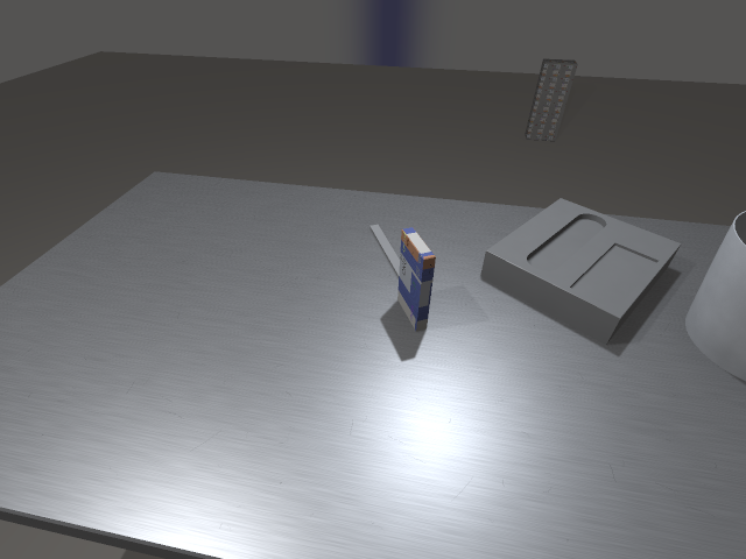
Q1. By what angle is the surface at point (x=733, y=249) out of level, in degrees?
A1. around 86 degrees

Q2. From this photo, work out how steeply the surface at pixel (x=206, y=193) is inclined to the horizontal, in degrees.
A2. around 0 degrees

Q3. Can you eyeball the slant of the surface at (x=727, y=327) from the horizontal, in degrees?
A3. around 84 degrees

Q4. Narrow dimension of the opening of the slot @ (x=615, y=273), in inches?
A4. around 2 in

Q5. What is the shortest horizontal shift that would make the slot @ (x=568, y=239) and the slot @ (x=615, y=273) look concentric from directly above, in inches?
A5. around 3 in

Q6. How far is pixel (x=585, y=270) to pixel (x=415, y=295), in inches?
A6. around 8 in

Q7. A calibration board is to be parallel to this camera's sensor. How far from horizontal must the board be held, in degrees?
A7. around 50 degrees

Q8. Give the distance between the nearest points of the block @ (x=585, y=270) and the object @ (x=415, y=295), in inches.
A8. around 4 in

